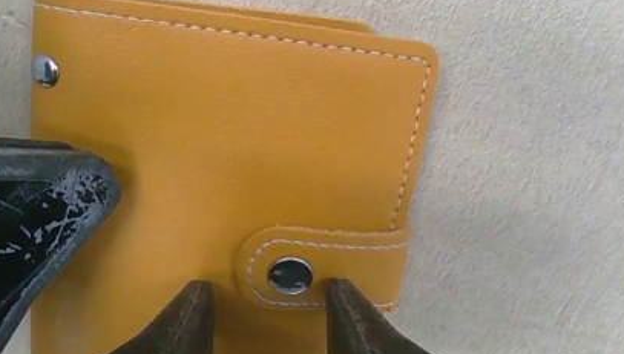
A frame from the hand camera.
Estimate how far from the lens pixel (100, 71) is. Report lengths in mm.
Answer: approx. 135 mm
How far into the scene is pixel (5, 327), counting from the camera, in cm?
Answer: approx. 11.4 cm
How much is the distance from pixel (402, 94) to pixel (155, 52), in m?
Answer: approx. 0.053 m
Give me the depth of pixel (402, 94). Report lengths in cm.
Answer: approx. 14.8 cm
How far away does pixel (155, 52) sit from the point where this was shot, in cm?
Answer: approx. 13.6 cm
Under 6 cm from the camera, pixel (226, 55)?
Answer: no
